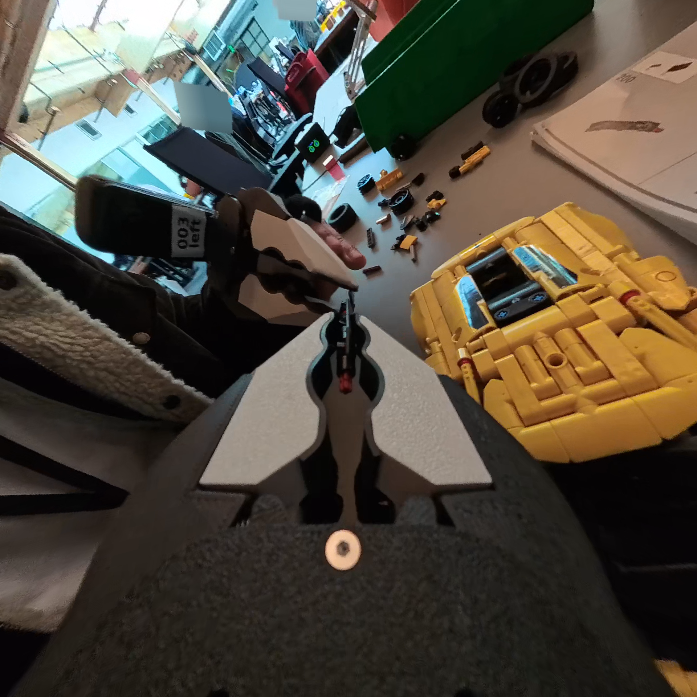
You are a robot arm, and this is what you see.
Input: What distance separates the point at (83,80) from the camera? Report lengths in mm. Reply in plain English.
Output: From the lens, the point at (83,80) is about 4397 millimeters away.
Input: What is the distance between the camera and the point at (636,171)? Report lengths in mm. Reply in plain English.
Output: In camera coordinates, the point at (636,171) has a depth of 200 millimeters.
Input: Who is nearer to the camera, the point at (527,256) or the point at (590,428)? Reply in plain English.
Output: Between the point at (527,256) and the point at (590,428), the one closer to the camera is the point at (590,428).
